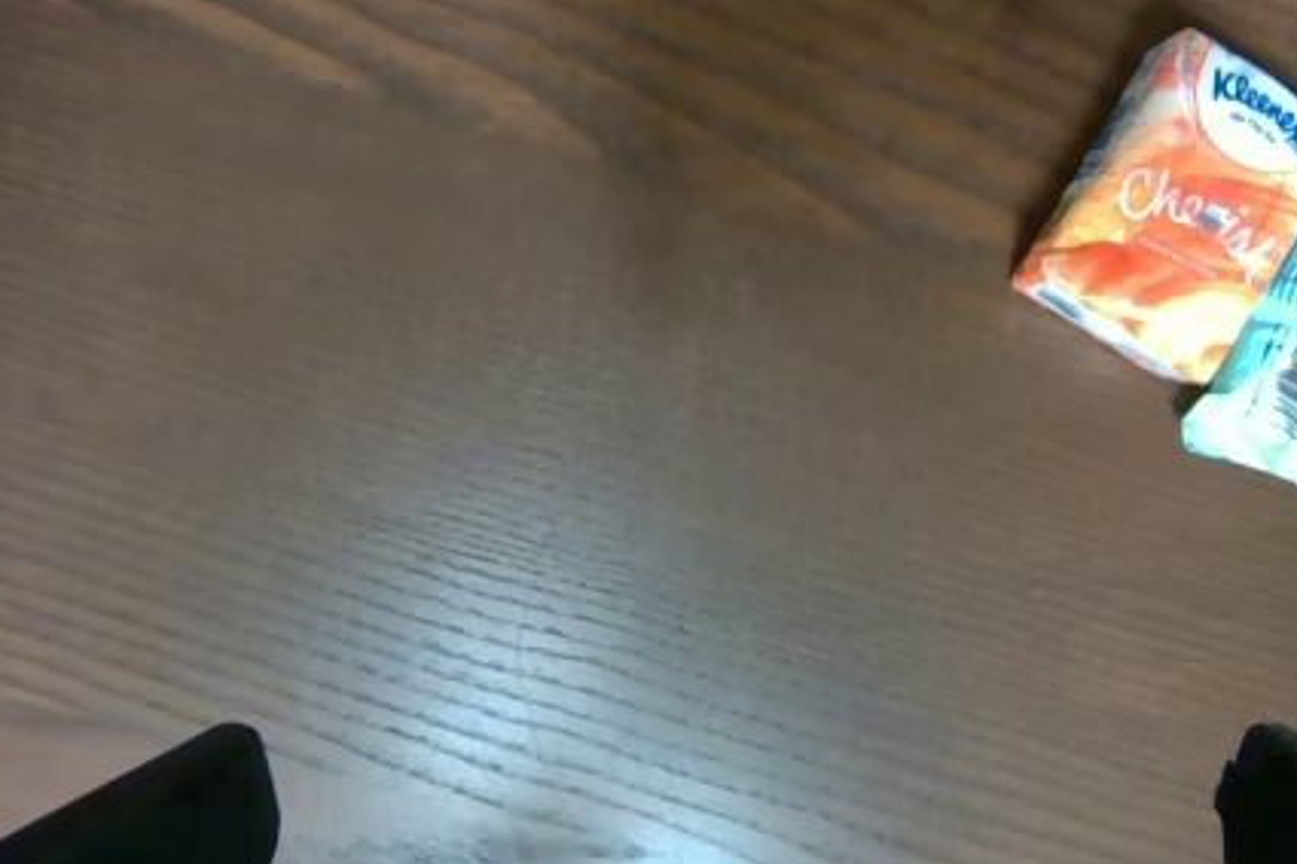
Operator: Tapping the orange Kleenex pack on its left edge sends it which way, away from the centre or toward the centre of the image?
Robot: Away from the centre
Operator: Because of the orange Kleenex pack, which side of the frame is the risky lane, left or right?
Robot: Right
